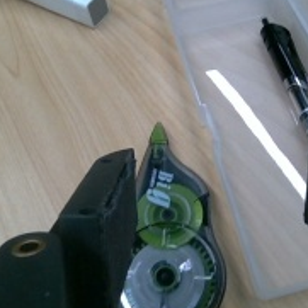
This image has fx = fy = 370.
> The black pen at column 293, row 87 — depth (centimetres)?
19.6 cm
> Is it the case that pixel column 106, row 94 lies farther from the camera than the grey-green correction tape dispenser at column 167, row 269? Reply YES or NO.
YES
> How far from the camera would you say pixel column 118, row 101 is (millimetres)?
221 mm
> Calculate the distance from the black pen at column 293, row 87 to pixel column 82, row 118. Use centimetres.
12.0 cm
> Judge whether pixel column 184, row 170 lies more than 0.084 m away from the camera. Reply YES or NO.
YES
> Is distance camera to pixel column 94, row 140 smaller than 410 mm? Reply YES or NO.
YES
